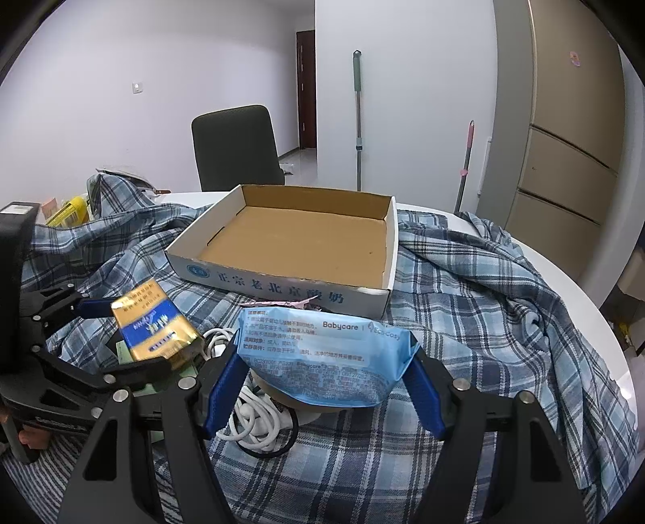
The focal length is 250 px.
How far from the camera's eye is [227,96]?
1979 millimetres

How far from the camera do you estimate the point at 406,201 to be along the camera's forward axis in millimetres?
1331

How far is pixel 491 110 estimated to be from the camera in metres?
0.832

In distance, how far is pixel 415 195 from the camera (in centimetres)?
129.2

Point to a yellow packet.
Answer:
(67, 209)

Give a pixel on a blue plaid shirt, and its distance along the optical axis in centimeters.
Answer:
[483, 290], 24.4 centimeters

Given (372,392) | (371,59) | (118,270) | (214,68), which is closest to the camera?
(372,392)

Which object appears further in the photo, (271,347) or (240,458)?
(240,458)

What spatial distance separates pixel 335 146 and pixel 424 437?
138.9cm

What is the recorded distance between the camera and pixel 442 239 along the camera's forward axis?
11.91 inches

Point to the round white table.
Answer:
(577, 293)

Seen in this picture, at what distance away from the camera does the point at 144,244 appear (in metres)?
0.279

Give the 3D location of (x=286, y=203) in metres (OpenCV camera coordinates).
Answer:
(-0.054, -0.101, 0.373)

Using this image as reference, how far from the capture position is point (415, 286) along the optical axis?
10.02 inches

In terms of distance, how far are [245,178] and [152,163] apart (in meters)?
1.106

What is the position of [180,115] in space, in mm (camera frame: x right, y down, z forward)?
(-1185, -1302, 1543)

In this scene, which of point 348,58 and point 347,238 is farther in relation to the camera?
point 348,58

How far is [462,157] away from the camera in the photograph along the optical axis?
105.7 centimetres

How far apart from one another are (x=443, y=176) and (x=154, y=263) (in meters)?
1.350

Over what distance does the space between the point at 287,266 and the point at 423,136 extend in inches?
47.07

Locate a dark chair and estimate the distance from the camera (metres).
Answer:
(235, 150), 0.943 metres
